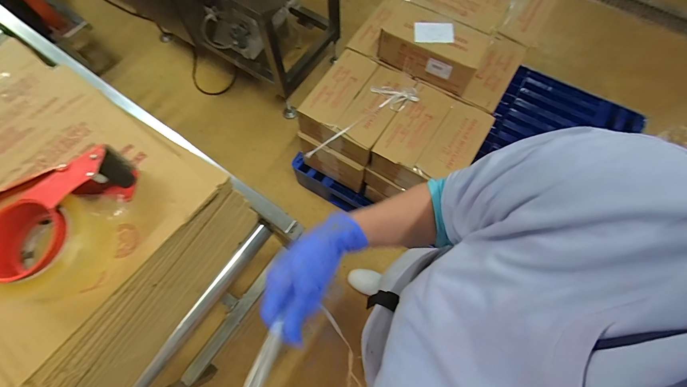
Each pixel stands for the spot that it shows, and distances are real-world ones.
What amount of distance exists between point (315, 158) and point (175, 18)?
35.87 inches

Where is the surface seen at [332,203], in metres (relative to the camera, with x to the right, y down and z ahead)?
(-0.050, 0.045, 1.385)

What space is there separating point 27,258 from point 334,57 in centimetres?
153.8

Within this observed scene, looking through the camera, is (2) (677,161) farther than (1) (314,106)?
No

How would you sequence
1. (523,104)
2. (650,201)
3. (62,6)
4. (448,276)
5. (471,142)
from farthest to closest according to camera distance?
(62,6) → (523,104) → (471,142) → (448,276) → (650,201)

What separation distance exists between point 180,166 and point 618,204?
41.6cm

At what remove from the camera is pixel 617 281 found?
158 mm

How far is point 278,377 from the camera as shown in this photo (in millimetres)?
1093

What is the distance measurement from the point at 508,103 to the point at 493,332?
1.348 metres

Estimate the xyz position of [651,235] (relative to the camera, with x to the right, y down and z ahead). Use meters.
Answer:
(0.158, 0.022, 0.155)

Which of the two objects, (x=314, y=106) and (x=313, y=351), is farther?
(x=313, y=351)

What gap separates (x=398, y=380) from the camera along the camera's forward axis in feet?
0.897

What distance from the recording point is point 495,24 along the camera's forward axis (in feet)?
2.901

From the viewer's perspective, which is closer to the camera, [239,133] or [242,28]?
[242,28]

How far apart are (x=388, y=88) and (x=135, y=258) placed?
0.794 metres

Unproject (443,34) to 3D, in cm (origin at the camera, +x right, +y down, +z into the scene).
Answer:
(28.0, -44.3, 84.3)

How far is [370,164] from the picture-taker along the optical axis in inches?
37.18

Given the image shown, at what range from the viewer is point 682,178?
0.154 metres

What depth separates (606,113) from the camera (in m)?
1.233

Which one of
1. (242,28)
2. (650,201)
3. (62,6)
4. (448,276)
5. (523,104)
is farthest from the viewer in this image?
(62,6)

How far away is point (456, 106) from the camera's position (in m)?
0.913

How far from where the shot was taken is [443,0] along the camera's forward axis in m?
0.868

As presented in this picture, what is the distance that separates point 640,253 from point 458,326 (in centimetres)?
12.3
